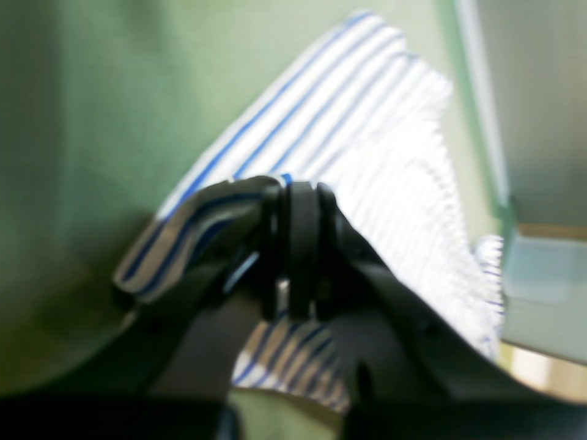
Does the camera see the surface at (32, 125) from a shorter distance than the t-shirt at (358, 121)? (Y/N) Y
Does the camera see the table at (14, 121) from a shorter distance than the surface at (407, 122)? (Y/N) Y
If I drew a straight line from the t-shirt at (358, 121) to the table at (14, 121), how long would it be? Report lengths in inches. about 9.6 in
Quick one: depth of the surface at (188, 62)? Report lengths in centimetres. about 19.0 cm
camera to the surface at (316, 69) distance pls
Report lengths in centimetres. about 26.2 cm
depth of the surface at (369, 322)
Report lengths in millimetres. about 74 mm
